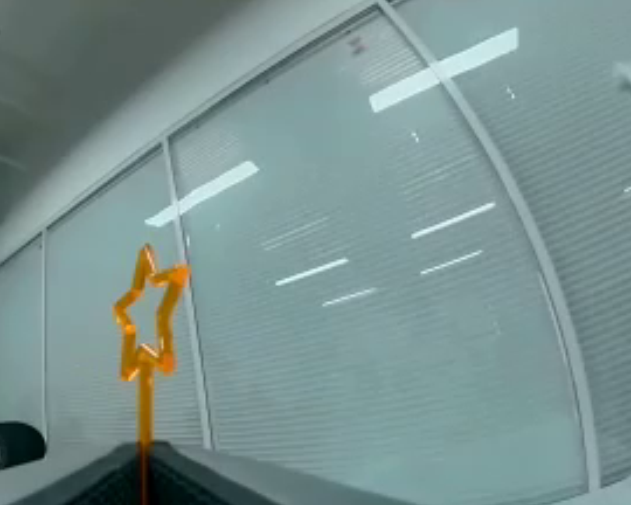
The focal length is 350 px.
What's the range from the camera to the spot at (293, 227) (feet)? Around 4.1 feet.
what is distance of the spot at (3, 167) to the camera
Measure in feet. Around 7.6 feet.
Camera distance of the spot at (435, 57) (feet)? Around 4.1 feet.
Verify: the spot at (279, 132) has smaller depth from the camera than the spot at (45, 270). Write 1 for yes and 0 for no. 1
Work out how far the spot at (279, 132) is from the spot at (61, 68). Measure in feet. Around 7.0 feet.
Can you tell if the spot at (61, 68) is more than 5 feet away from the camera? Write 1 for yes and 0 for no. 1
Depth estimate for the spot at (127, 50), please. Measure in feet. Around 6.4 feet.
